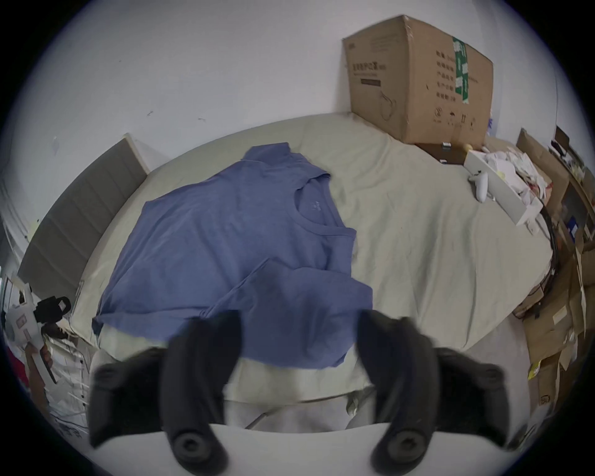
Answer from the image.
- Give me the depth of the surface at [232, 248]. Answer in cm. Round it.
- Roughly 29 cm
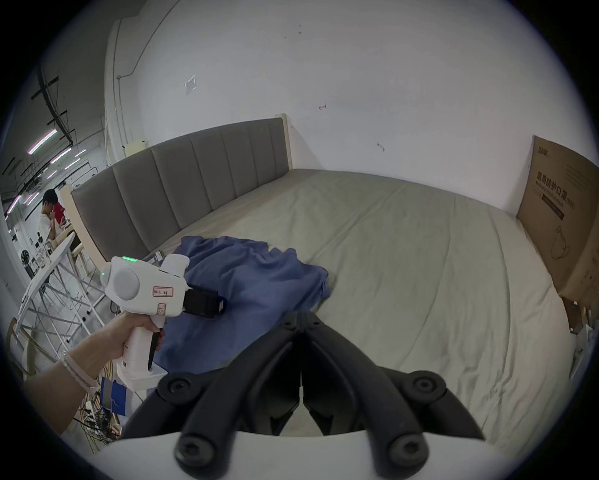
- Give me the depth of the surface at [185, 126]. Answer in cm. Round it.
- Roughly 146 cm
